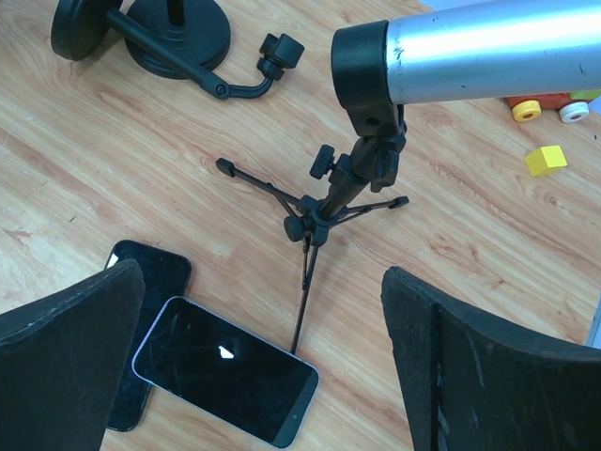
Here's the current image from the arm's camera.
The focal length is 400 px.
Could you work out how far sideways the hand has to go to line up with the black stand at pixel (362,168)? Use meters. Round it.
About 0.05 m right.
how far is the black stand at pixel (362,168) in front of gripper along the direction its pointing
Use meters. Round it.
I'd say 0.08 m.
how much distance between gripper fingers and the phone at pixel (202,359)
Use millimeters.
Close to 211 mm.
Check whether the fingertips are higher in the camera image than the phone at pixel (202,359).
Yes.
